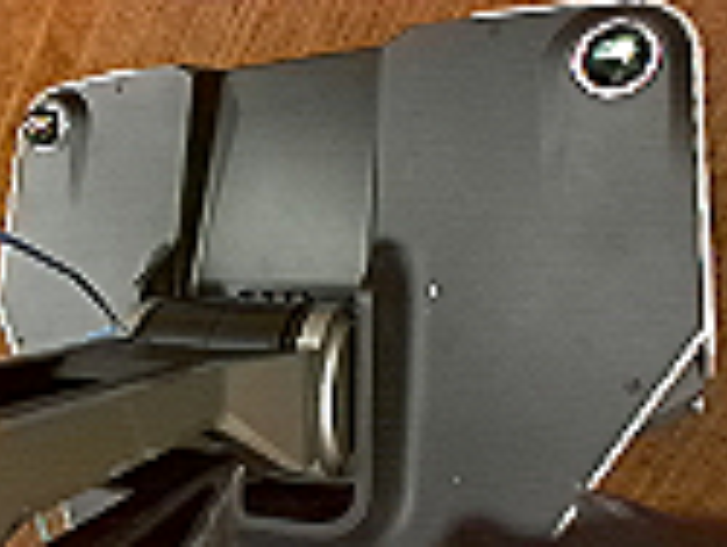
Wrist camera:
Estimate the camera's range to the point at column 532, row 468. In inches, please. 15 inches
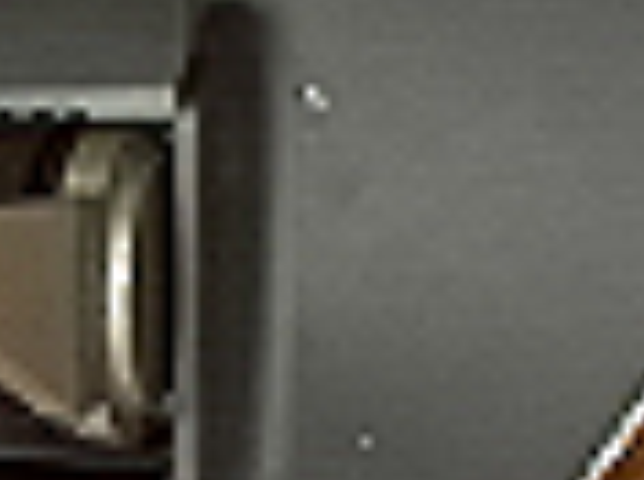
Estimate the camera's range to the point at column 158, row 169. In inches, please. 14 inches
